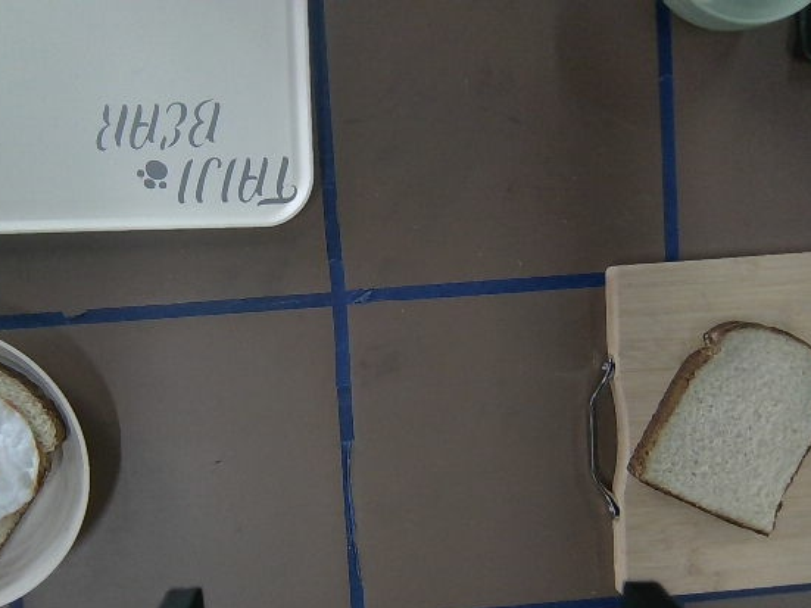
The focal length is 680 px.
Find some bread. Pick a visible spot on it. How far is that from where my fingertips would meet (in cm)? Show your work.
Where the fingertips would meet: pixel (408, 599), depth: about 16.0 cm
Bread: pixel (732, 430), depth: about 46.7 cm
Forward = object depth - fingertip depth = 46.7 - 16.0 = 30.7 cm
Right of the fingertips: about 24.4 cm
Down from the fingertips: about -0.5 cm
Straight-line distance = sqrt(forward^2 + right^2 + down^2) = sqrt(30.7^2 + 24.4^2 + (-0.5)^2) = 39.2 cm
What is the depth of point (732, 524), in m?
0.486
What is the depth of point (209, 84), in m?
0.458
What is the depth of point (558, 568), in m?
0.499
